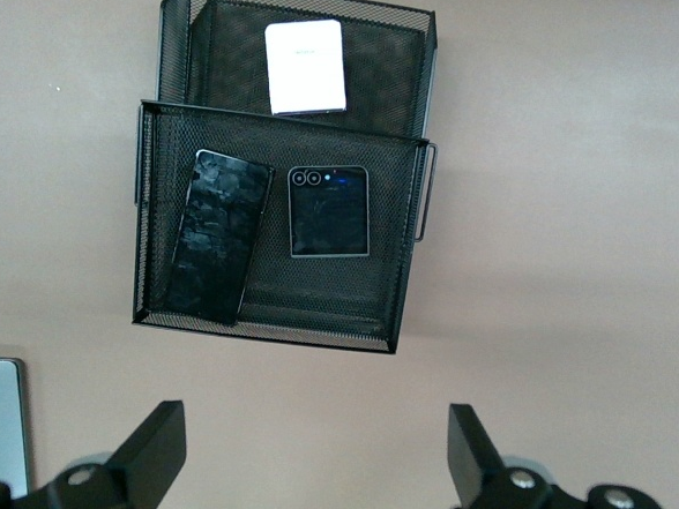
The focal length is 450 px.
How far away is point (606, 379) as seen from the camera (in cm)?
58.4

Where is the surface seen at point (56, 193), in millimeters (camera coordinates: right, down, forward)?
(-339, -73, 538)

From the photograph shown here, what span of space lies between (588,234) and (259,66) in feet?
1.466

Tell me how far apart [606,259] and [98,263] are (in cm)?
63.5

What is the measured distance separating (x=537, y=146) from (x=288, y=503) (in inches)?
22.65

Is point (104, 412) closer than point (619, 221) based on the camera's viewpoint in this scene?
No

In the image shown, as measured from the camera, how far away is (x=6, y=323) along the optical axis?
569 mm

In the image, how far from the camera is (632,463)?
60.8 centimetres

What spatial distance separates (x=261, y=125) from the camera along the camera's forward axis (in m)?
0.401

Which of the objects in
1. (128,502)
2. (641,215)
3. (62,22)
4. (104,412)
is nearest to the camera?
(128,502)

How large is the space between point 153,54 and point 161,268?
0.255 metres

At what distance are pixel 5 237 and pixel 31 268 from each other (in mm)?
47

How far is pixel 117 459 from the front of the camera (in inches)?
4.56

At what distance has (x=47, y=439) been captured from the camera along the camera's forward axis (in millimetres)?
599

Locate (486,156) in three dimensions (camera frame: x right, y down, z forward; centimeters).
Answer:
(17.7, -11.8, 53.0)

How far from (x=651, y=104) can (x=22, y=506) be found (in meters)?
0.652

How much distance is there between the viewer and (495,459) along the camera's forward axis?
0.116m

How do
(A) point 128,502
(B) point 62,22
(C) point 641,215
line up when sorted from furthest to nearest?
1. (C) point 641,215
2. (B) point 62,22
3. (A) point 128,502

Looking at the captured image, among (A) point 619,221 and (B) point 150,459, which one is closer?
(B) point 150,459

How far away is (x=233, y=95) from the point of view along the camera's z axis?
51.6 centimetres

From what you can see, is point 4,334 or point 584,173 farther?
point 4,334

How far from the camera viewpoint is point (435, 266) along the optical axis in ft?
1.822

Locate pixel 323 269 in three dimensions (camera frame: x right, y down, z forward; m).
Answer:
(-0.017, 0.017, 0.504)
